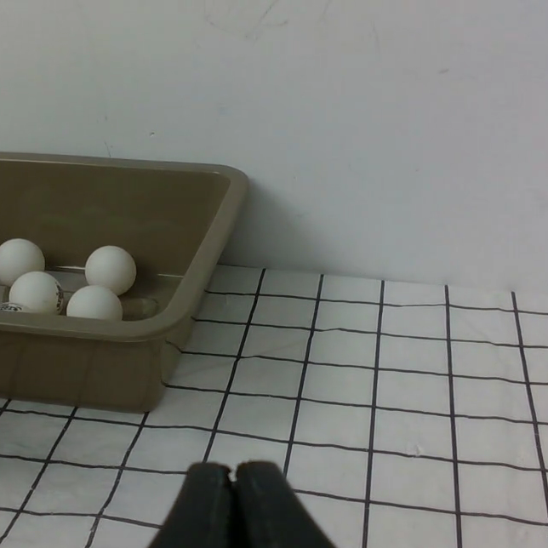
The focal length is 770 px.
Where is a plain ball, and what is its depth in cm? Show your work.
Position in the image: (110, 265)
Edges: (88, 259), (135, 277)
Apparent size = √((135 - 88)² + (277 - 259)²) = 50 px
Actual size ≈ 3.9 cm
Depth = focal length · actual size / apparent size = 770 · 3.9 / 50 = 60.1 cm
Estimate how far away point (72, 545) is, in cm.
41.7
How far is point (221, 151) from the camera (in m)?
0.60
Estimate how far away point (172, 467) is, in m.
0.46
